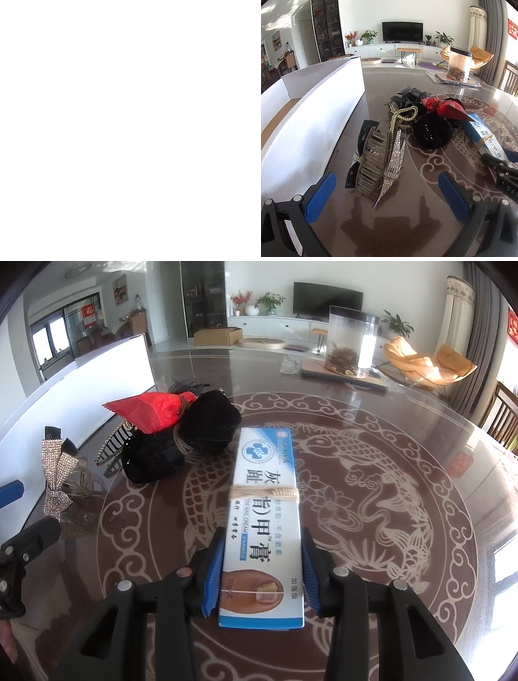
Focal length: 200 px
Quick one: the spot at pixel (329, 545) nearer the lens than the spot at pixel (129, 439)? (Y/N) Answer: Y.
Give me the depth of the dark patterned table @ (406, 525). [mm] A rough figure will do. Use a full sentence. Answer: From the lens, the dark patterned table @ (406, 525) is about 128 mm away.
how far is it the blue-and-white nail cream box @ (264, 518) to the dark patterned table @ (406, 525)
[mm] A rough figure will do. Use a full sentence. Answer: The Euclidean distance from the blue-and-white nail cream box @ (264, 518) to the dark patterned table @ (406, 525) measures 118 mm.
